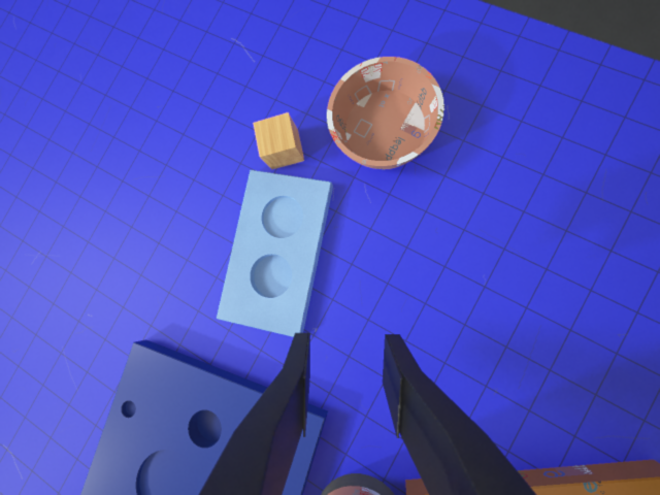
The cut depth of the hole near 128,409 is 0.4 cm.
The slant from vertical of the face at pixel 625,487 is 89°.
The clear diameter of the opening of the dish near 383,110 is 6.4 cm.
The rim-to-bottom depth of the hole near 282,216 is 0.4 cm.
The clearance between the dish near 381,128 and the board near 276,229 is 2.0 cm.
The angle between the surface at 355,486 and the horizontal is 89°.
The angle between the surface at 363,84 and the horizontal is 74°.
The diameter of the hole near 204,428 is 2.3 cm.
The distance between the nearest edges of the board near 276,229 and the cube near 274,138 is 0.5 cm.
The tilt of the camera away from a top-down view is 12°.
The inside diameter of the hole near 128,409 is 1.1 cm.
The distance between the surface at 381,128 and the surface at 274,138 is 7.1 cm.
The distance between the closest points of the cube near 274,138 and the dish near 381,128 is 2.4 cm.
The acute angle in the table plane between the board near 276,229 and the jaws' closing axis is 79°.
